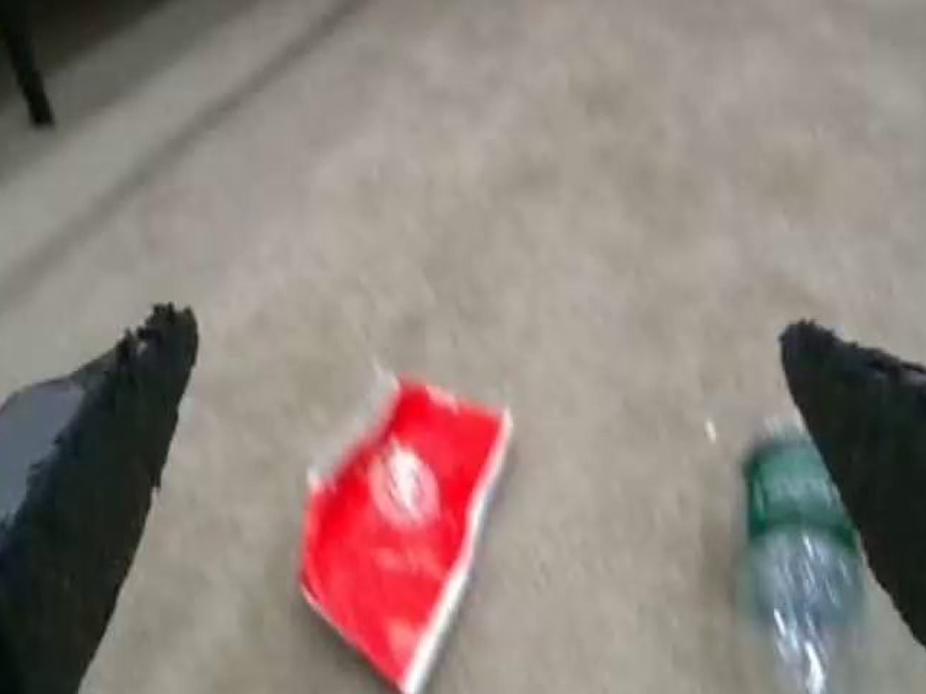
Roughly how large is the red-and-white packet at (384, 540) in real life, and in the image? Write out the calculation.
Actual size ≈ 14.7 cm
Opposite edges: (351, 643), (433, 388)
Size in pixels = √((433 - 351)² + (643 - 388)²) = 268 px
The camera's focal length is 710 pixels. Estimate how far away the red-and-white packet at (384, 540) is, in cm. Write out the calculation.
Distance from the camera = focal length · actual size / size in pixels = 710 · 14.7 / 268 = 38.9 cm
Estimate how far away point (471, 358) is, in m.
0.532
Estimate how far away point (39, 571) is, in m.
0.078
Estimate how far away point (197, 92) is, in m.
0.905
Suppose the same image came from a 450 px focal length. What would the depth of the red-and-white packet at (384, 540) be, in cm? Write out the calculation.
Distance from the camera = focal length · actual size / size in pixels = 450 · 14.7 / 268 = 24.7 cm
